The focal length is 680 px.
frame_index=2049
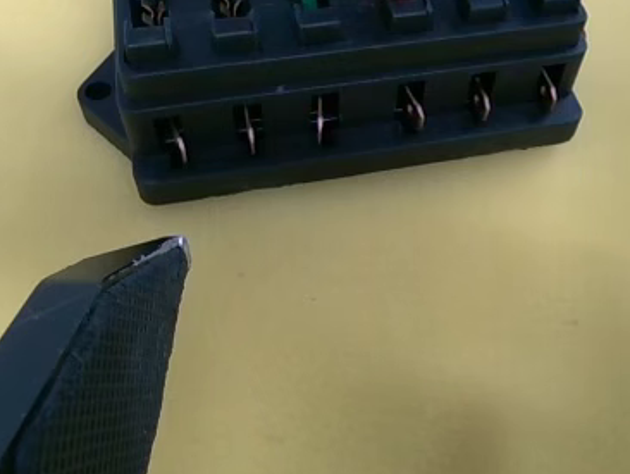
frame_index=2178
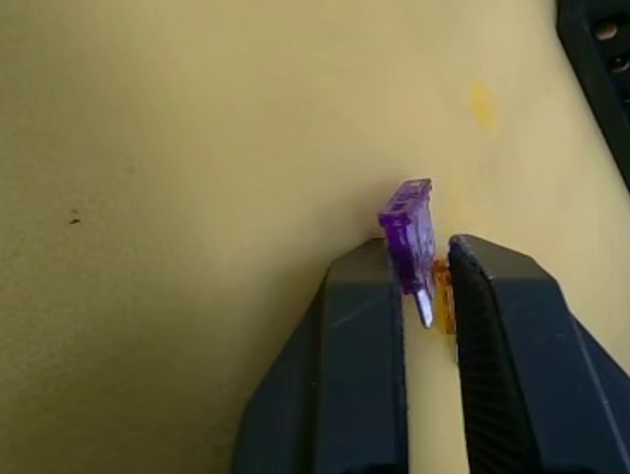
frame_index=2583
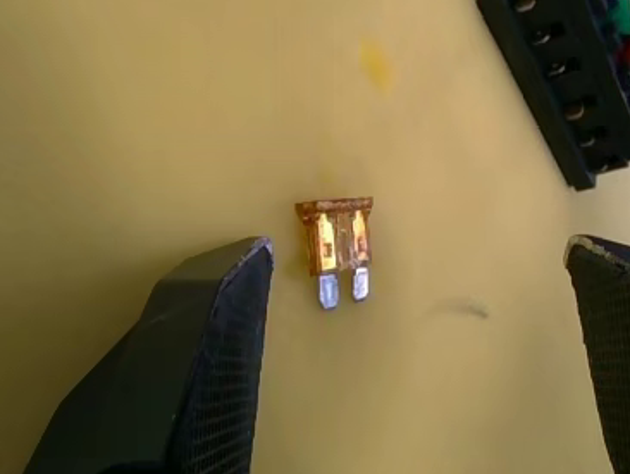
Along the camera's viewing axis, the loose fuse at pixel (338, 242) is 0.11 meters out.
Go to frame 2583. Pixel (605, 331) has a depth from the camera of 0.08 meters.
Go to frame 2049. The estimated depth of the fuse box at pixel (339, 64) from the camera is 0.13 meters.
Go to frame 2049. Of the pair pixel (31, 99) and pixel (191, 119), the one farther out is pixel (31, 99).
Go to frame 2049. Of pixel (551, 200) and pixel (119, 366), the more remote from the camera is pixel (551, 200).
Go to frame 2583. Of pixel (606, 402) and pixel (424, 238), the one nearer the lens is pixel (606, 402).
